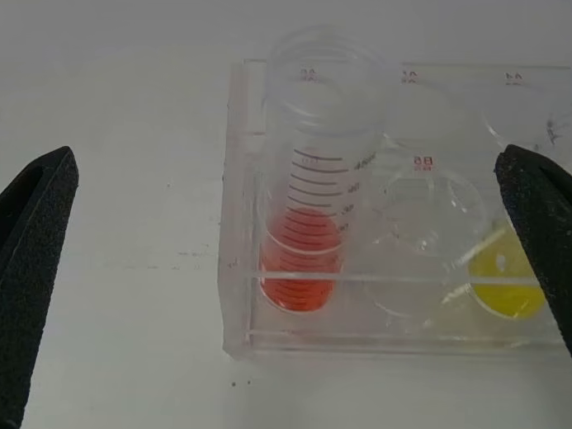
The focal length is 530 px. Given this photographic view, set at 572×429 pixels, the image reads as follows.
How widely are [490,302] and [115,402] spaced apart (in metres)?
0.147

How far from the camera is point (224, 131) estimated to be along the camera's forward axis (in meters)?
0.262

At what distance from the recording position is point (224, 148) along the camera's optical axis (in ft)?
0.843

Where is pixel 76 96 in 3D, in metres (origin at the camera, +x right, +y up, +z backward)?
(-0.109, 0.061, -0.267)

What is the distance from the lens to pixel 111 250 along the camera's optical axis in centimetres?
23.0

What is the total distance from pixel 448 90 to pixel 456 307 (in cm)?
12.0

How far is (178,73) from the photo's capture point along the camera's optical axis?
0.278m

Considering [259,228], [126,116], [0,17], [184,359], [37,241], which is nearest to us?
[37,241]

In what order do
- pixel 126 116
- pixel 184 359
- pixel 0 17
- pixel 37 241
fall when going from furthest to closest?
pixel 0 17 → pixel 126 116 → pixel 184 359 → pixel 37 241

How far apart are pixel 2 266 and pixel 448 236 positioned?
0.194 meters

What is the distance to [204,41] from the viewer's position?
289 mm

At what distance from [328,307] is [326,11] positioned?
176 mm

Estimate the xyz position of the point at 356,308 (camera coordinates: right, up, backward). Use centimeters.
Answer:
(2.8, -3.8, -22.2)

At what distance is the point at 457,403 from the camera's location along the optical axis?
21.1cm

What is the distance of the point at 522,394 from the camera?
215 millimetres

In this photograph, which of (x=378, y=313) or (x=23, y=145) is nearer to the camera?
(x=378, y=313)

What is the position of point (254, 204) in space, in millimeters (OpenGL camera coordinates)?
(-14, 5, -240)

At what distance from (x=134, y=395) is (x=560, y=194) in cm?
16.5

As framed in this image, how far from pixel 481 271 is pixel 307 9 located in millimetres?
184

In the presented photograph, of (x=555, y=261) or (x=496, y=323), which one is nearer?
(x=555, y=261)

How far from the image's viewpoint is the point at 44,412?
19.8 cm

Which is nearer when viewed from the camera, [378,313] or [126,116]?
[378,313]

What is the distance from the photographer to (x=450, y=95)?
0.281 m
